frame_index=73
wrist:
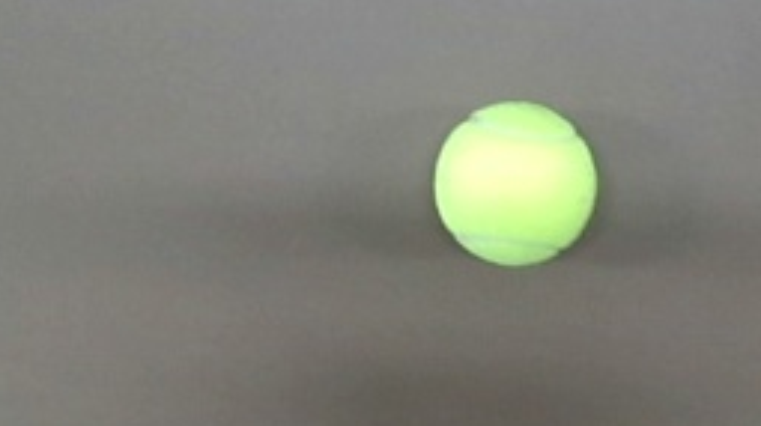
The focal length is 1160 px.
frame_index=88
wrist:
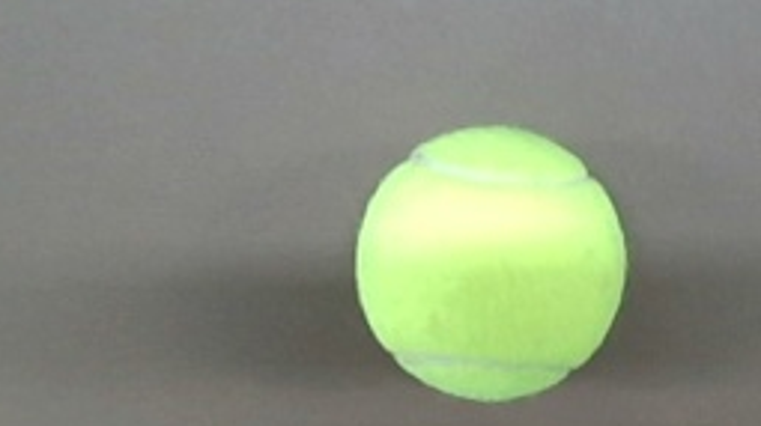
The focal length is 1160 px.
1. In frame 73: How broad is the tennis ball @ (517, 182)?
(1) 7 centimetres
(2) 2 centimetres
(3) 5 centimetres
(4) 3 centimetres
(1)
